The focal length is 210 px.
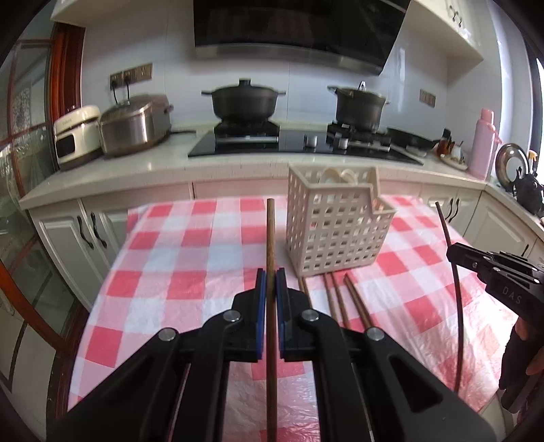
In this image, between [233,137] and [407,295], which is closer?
[407,295]

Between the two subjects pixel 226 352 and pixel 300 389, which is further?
pixel 300 389

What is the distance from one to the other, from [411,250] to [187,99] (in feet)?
3.492

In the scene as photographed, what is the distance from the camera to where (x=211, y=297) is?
0.877ft

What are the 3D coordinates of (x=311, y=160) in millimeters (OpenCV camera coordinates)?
(99, -155, 496)

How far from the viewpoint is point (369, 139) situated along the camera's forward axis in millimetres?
701

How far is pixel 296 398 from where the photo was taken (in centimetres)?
15.7

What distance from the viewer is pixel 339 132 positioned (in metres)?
0.734

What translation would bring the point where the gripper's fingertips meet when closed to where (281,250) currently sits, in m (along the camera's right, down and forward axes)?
(0.017, 0.011, 0.225)

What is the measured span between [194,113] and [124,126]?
0.436 m

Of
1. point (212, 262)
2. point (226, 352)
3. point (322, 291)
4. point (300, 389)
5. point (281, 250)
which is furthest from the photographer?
point (281, 250)

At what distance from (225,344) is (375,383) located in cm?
5.1

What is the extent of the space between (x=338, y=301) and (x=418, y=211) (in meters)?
0.429

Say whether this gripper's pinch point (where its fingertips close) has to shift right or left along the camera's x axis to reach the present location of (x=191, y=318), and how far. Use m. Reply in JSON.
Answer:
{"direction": "left", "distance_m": 0.102}

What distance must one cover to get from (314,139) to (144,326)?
0.592 metres

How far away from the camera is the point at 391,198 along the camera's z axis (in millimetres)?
561

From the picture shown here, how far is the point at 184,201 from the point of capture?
501 mm

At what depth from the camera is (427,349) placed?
182mm

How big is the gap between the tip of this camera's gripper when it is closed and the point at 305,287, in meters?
0.169

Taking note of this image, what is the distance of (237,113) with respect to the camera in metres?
0.605

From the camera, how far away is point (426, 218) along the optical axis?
47.2 centimetres

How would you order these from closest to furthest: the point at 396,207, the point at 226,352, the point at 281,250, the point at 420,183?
the point at 226,352 < the point at 281,250 < the point at 396,207 < the point at 420,183

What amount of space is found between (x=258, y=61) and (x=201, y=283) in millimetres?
995

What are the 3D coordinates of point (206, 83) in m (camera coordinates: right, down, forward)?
(-0.310, -0.668, 0.804)

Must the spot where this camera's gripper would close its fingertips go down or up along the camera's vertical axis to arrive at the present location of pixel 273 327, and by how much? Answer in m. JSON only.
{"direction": "down", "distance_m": 0.026}

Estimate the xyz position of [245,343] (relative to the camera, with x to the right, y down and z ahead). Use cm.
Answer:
(-0.9, 4.2, 6.4)

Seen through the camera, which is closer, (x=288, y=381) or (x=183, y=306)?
(x=288, y=381)
